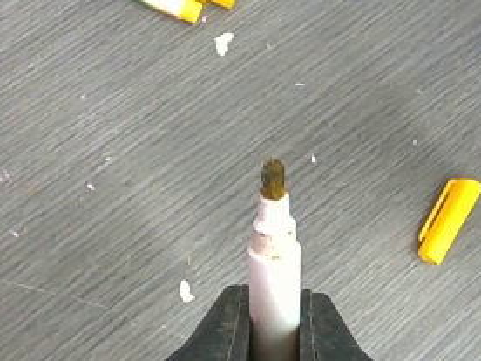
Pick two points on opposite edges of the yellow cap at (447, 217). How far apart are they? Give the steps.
Real size ≈ 4.0 cm
Endpoints: (425, 258), (468, 180)
Size in pixels = √((468 − 425)² + (258 − 180)²) = 89 px
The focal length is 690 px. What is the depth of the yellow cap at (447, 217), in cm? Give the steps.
Depth = focal length × real size / size in pixels = 690 × 4.0 / 89 = 31.0 cm
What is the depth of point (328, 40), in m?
0.305
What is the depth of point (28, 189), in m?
0.269
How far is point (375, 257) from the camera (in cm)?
30.5
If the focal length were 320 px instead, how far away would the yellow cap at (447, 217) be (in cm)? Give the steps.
Depth = focal length × real size / size in pixels = 320 × 4.0 / 89 = 14.4 cm
